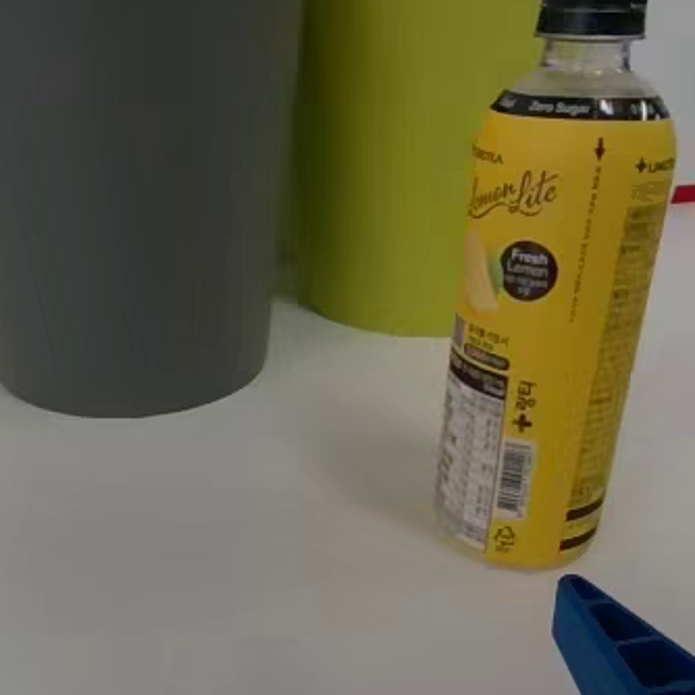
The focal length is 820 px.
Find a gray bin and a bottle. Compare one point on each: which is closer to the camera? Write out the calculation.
Gray bin: pixel (113, 132), depth ≈ 34.6 cm
Bottle: pixel (571, 188), depth ≈ 24.3 cm
Comparison: 24.3 < 34.6
Answer: bottle
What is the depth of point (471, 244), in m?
0.276
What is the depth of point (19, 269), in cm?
38.6
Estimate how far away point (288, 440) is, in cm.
39.3
